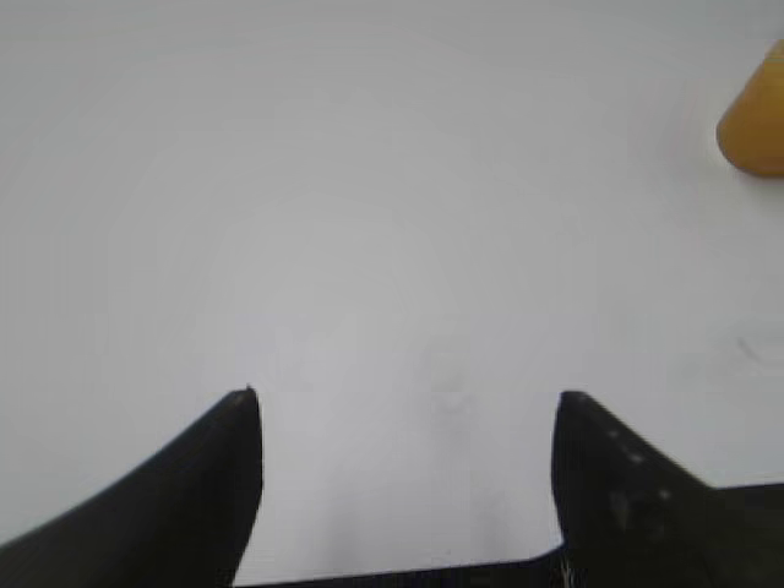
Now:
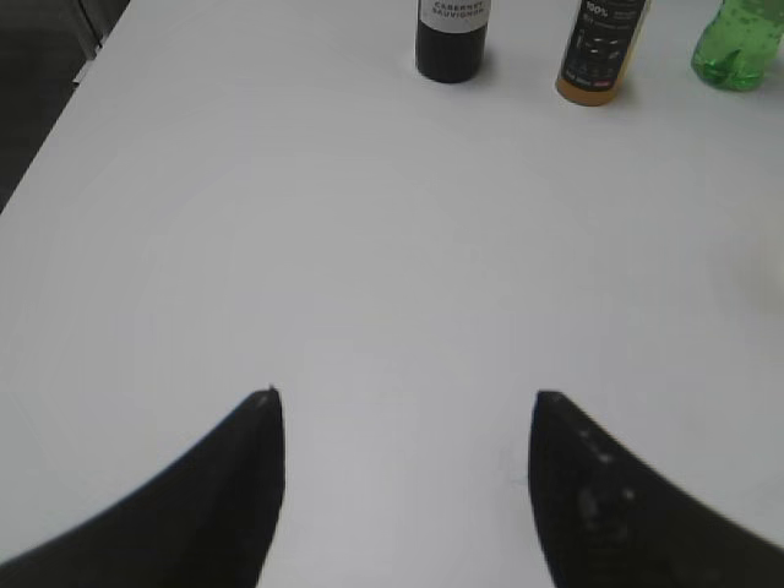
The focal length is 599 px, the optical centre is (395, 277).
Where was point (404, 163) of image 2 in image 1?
[293, 55]
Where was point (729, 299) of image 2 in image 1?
[654, 179]
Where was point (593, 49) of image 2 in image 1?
out of view
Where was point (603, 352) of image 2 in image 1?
[528, 256]
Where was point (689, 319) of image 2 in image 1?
[614, 207]
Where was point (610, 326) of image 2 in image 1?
[534, 227]
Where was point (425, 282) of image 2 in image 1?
[334, 201]
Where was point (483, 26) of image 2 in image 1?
out of view
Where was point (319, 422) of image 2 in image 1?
[236, 376]
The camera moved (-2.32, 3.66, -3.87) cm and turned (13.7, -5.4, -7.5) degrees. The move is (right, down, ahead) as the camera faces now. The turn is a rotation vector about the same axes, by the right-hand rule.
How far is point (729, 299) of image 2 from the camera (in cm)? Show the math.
Same point in image 1: (654, 179)
Lens distortion: small
Without the rotation = (654, 179) rotated by (-13.7, 5.4, 7.5) degrees = (725, 362)
Disparity in y = 362 - 299 = 63 px
Pixels from centre = 362 - 277 = 85 px
Depth = (focal length * move down - pixels from centre * move ahead) / disparity = (599 * 3.66 - 85 * (-3.87)) / 63 = (2192.34 - (-328.95)) / 63 = 2521.29 / 63 = 40.0 cm
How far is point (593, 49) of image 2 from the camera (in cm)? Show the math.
Same point in image 1: out of view, so can't triangulate
Depth by eye ≈ 49.1 cm
